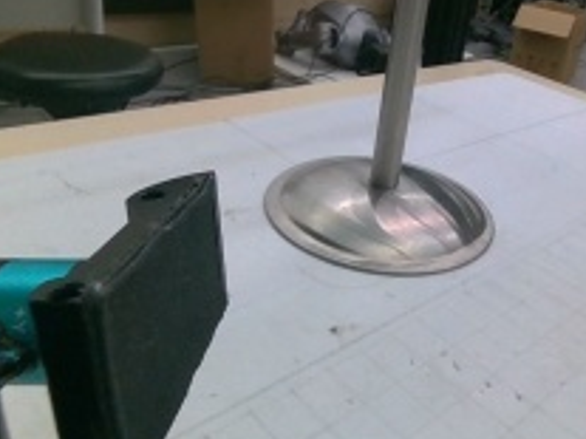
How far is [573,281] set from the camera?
0.342 metres

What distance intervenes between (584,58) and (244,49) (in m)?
2.205

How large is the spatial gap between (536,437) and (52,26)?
2.044 m

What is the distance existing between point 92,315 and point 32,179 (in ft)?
1.202

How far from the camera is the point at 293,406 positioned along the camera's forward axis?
25.8cm

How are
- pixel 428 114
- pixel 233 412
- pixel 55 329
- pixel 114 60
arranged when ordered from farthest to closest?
pixel 114 60
pixel 428 114
pixel 233 412
pixel 55 329

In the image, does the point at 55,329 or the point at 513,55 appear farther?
the point at 513,55

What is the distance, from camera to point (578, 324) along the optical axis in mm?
311

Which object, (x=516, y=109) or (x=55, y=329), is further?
(x=516, y=109)

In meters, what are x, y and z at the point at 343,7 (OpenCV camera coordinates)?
(0.224, -0.932, 2.644)

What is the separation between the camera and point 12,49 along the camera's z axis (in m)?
1.254

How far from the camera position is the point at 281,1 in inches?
115.38

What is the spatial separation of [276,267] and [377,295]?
2.27 inches

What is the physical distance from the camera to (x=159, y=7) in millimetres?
2679

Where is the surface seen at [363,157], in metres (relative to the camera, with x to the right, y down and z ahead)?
(0.054, -0.047, 0.456)

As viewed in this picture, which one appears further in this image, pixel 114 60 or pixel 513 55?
pixel 513 55

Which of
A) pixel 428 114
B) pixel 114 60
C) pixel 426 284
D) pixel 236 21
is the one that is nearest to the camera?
pixel 426 284

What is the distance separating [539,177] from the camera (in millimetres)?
466

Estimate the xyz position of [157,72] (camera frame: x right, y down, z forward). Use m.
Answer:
(-0.262, -0.292, 1.253)

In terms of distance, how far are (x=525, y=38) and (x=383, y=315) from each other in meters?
2.952

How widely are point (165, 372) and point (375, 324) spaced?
23.2 centimetres

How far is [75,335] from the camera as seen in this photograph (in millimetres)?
69

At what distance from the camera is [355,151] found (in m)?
0.481
